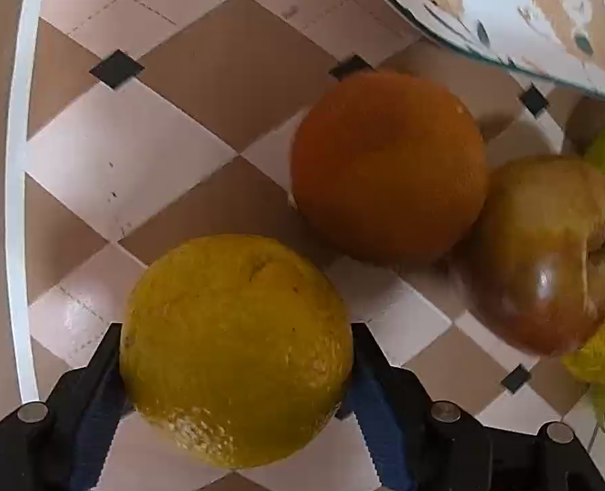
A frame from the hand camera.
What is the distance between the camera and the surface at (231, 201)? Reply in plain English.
The distance between the lens and the surface at (231, 201) is 133 millimeters.

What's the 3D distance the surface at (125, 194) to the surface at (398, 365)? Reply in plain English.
Going straight from the surface at (125, 194) to the surface at (398, 365) covers 116 millimeters.

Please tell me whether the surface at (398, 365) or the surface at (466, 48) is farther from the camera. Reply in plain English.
Between the surface at (398, 365) and the surface at (466, 48), the one lying at greater depth is the surface at (398, 365).

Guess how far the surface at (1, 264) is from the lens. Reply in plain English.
Relative to the camera, the surface at (1, 264) sits at a depth of 121 millimeters.

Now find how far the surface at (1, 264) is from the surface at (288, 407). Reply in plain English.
The vector from the surface at (288, 407) to the surface at (1, 264) has a length of 114 millimeters.

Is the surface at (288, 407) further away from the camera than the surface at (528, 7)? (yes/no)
no

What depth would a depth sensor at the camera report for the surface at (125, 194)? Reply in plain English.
The z-distance from the camera to the surface at (125, 194) is 127 millimeters.

